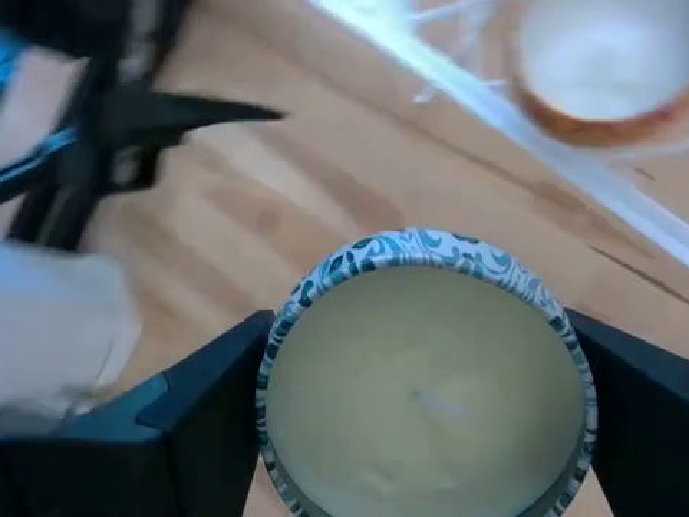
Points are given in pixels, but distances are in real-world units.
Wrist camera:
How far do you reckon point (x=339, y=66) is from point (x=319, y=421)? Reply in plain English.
Just about 33.7 centimetres.
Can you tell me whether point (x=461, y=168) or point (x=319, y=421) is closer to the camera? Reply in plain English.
Point (x=319, y=421) is in front.
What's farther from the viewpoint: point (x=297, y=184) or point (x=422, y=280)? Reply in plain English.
Point (x=297, y=184), by depth.
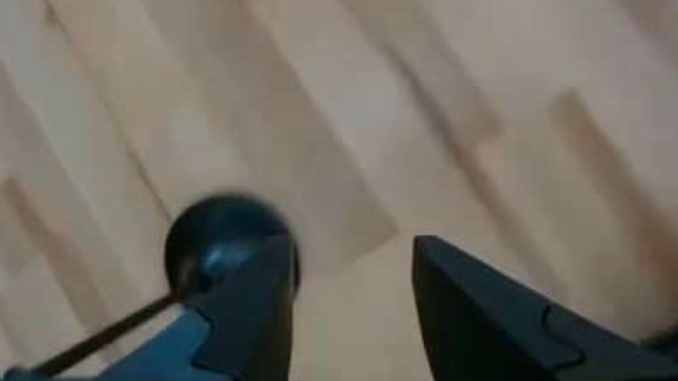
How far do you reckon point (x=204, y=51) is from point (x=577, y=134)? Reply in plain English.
Just about 16.1 centimetres.
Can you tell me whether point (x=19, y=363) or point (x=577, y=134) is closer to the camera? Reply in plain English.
Point (x=577, y=134) is in front.
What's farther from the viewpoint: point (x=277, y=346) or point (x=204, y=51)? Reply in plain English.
Point (x=204, y=51), by depth.
